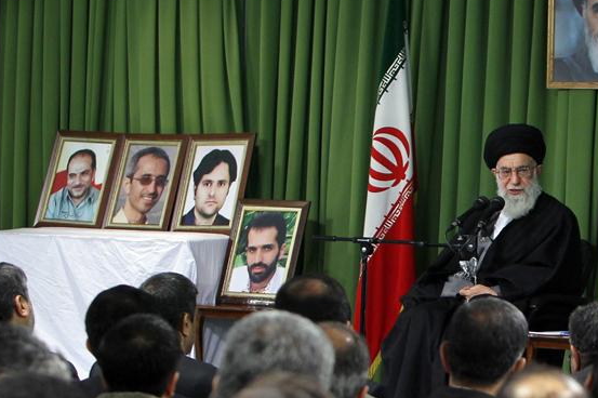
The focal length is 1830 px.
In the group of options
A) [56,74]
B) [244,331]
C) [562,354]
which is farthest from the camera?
[56,74]

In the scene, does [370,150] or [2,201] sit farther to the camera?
[2,201]

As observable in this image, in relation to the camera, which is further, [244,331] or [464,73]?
[464,73]

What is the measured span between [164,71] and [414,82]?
2005mm

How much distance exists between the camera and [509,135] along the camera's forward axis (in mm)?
9348

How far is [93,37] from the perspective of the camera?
1302 cm

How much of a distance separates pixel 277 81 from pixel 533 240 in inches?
130

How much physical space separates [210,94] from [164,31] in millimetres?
602

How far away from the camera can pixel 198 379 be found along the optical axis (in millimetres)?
5601

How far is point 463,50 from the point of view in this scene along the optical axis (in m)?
11.0

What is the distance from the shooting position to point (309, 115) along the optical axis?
11.8 m

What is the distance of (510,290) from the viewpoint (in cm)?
879

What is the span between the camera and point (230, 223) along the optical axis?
1131 centimetres

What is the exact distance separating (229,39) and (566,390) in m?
9.49

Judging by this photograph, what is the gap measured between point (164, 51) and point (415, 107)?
207 cm

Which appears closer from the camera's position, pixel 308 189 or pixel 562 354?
pixel 562 354

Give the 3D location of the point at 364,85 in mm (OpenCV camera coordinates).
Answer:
(404, -692, 11244)

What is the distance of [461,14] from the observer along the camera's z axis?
10918 mm

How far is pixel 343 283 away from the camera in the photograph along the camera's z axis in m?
11.5

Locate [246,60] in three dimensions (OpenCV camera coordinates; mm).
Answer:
(-351, -921, 12162)

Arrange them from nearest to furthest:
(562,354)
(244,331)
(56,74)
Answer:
1. (244,331)
2. (562,354)
3. (56,74)

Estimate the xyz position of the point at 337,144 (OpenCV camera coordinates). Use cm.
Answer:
(24, -34, 1152)

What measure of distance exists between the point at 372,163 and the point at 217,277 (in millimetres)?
1161
